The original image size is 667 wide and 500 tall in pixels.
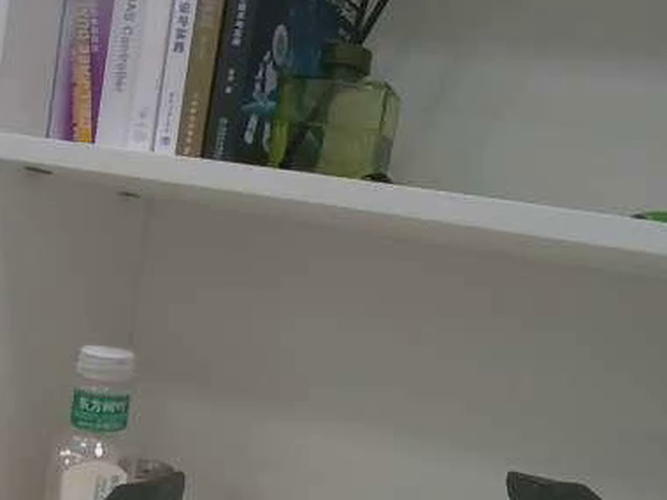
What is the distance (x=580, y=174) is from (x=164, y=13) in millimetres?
371

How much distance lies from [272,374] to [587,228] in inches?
14.61

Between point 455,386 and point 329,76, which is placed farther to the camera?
point 455,386

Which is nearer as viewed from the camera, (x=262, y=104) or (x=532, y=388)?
(x=262, y=104)

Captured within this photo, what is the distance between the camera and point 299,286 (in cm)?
67.4

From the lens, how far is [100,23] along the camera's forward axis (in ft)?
1.757

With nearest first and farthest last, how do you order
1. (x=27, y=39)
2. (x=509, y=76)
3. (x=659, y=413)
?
(x=27, y=39) → (x=659, y=413) → (x=509, y=76)

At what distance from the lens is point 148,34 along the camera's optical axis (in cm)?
51.9

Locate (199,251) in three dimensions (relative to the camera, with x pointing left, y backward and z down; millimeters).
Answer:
(136, -698, 3)

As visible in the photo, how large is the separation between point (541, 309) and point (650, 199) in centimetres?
13.0

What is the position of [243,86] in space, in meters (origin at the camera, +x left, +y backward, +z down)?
(0.064, -0.500, -0.114)

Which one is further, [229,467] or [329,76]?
[229,467]

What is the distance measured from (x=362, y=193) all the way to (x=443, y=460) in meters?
0.323

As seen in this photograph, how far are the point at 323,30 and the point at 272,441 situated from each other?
383 millimetres

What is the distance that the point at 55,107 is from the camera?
54.1 centimetres

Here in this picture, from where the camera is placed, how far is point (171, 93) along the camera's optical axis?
20.14 inches

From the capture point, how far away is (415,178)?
25.85 inches

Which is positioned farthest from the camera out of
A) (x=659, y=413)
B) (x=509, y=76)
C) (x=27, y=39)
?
(x=509, y=76)

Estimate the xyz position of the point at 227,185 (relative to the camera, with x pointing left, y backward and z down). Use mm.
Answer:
(68, -444, -40)

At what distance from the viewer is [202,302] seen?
69.5 cm

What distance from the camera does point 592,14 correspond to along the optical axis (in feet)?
2.068

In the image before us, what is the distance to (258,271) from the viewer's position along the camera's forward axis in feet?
2.243

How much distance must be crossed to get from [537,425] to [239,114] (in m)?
0.376
